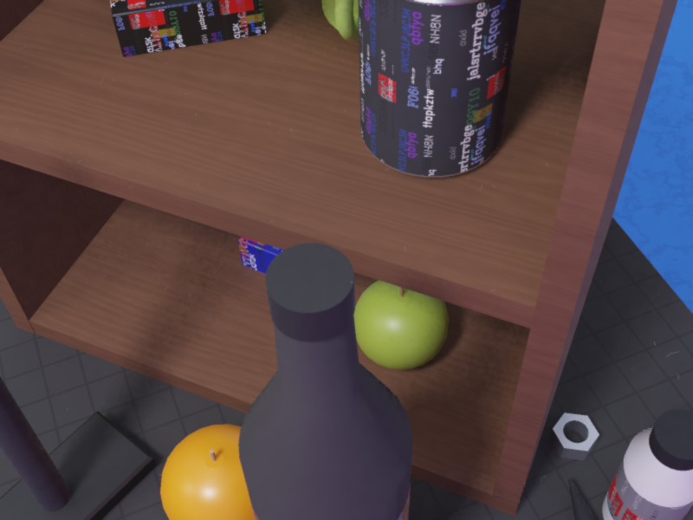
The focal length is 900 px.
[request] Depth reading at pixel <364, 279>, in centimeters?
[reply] 66.1
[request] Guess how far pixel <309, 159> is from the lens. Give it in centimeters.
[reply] 46.4
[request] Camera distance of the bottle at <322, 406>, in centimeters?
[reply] 33.8
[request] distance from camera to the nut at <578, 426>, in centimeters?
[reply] 59.1
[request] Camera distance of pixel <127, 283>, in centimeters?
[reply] 66.4
